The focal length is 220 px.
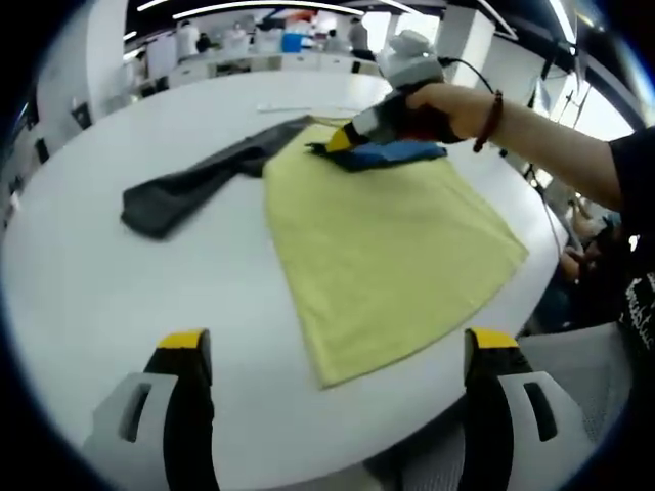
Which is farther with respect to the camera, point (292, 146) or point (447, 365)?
point (292, 146)

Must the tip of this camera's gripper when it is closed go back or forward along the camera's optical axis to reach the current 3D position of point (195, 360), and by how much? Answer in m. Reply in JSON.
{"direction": "back", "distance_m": 0.059}

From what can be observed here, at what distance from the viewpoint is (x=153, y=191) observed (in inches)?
7.67

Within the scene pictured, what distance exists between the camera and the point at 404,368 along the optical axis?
0.150 meters

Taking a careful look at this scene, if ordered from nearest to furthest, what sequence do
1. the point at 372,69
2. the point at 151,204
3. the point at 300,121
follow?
the point at 151,204
the point at 300,121
the point at 372,69

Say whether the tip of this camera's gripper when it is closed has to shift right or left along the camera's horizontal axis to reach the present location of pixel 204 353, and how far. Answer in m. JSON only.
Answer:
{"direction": "left", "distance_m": 0.058}

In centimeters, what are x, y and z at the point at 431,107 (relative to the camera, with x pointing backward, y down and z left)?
(-17.8, -13.7, -9.9)

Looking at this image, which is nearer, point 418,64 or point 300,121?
point 418,64

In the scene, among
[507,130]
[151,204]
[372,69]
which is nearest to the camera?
[507,130]

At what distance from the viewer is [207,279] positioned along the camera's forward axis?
0.169 m

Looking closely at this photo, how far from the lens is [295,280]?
0.184m

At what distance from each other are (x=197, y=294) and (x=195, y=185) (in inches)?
5.61

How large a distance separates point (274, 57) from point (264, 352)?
8.786 ft

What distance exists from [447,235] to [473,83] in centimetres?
465.2

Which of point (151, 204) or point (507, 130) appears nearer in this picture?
point (507, 130)

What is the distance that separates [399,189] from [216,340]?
0.902 ft

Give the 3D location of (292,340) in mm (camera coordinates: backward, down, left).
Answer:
(-153, 77, 34)

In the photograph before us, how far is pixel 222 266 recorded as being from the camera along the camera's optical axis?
0.180 m

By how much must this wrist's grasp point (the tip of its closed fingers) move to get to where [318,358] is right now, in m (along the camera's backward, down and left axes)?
(-0.023, 0.039, 0.010)

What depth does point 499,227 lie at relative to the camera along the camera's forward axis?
28.5cm

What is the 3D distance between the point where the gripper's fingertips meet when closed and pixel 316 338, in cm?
4.4

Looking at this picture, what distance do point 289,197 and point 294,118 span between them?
257 mm

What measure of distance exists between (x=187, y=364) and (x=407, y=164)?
37.0 cm

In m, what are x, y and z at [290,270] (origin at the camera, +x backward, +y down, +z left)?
(-0.189, 0.027, 0.040)

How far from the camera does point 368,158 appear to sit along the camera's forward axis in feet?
0.991

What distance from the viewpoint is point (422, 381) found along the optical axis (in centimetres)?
14.4

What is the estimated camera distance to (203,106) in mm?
420
